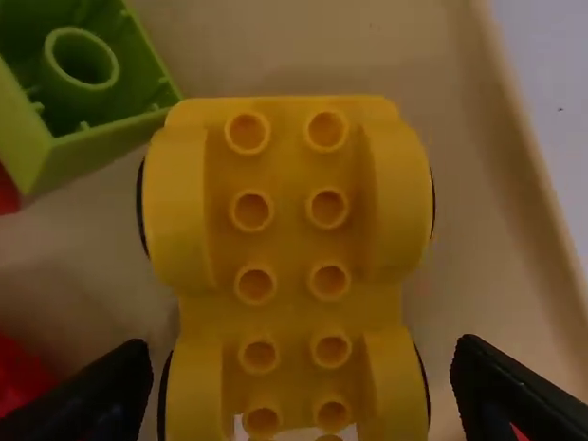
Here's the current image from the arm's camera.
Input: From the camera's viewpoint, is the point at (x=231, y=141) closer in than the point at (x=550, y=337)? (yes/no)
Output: Yes
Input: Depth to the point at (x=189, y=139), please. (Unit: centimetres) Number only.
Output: 6.8
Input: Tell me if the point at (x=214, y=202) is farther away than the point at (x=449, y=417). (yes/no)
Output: No
